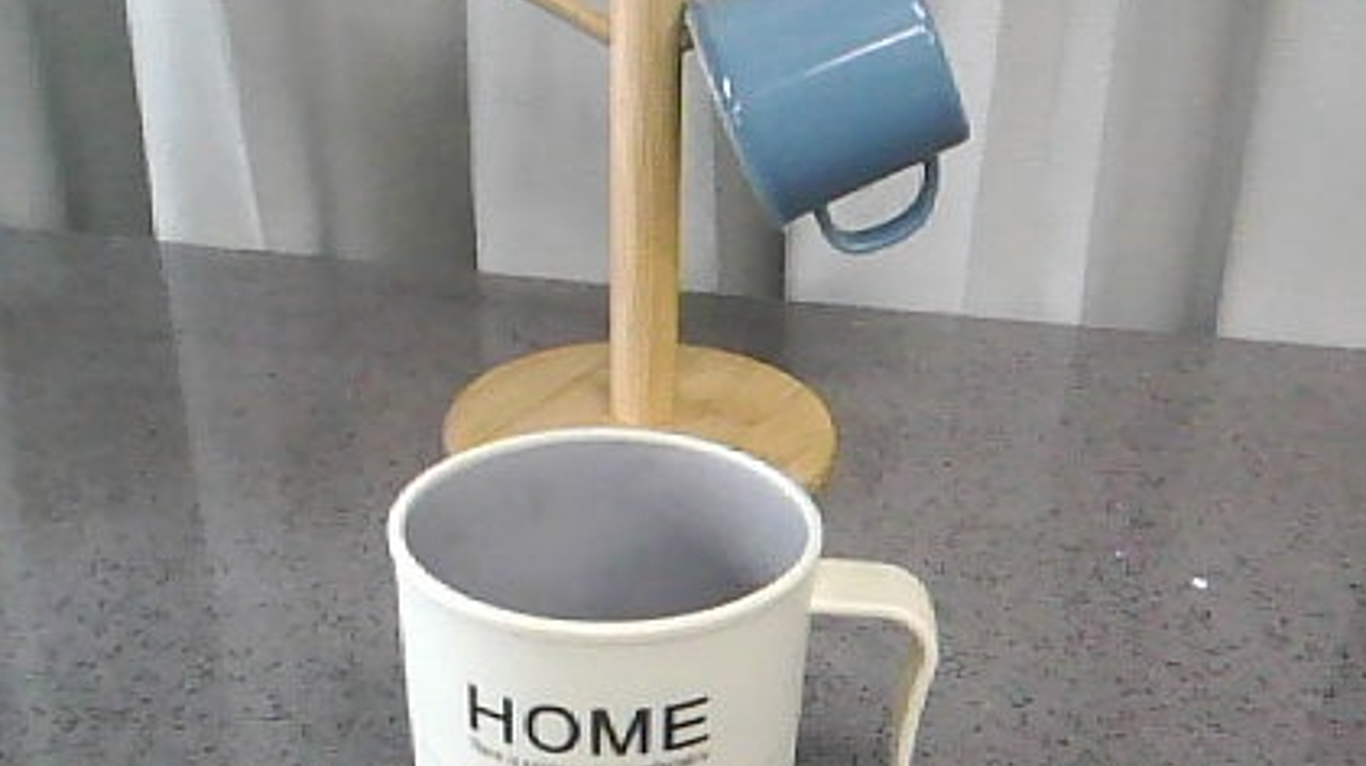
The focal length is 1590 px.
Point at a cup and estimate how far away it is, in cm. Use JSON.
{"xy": [608, 589], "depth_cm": 36.1}
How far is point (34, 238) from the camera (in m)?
0.679
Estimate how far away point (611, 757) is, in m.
0.292
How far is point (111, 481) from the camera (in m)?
0.506
